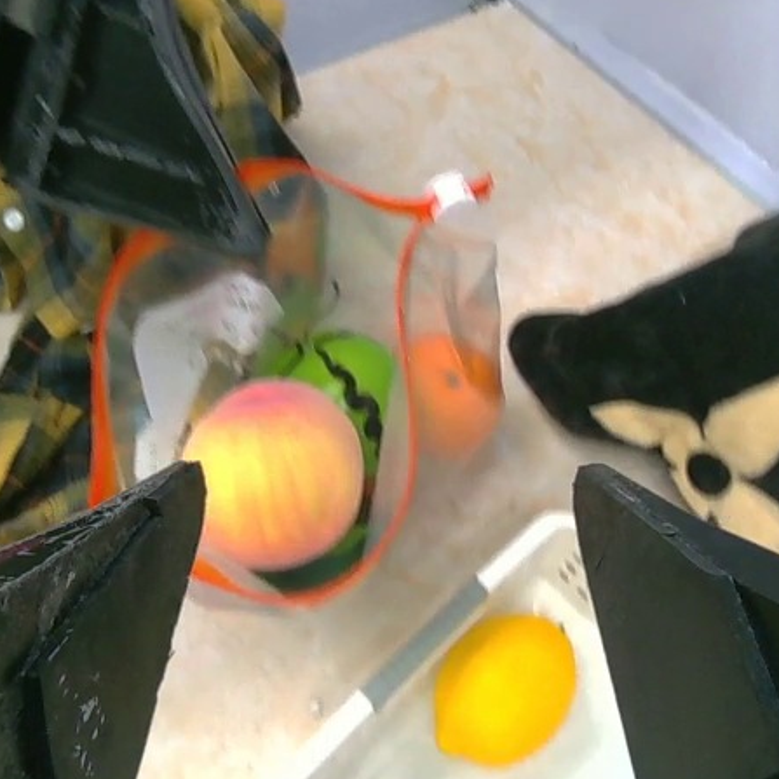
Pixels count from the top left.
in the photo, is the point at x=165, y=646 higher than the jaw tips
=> No
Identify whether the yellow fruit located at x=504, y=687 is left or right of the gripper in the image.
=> Right
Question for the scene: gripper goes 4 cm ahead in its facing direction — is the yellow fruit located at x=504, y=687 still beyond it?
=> No
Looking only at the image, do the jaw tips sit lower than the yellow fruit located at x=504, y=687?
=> No
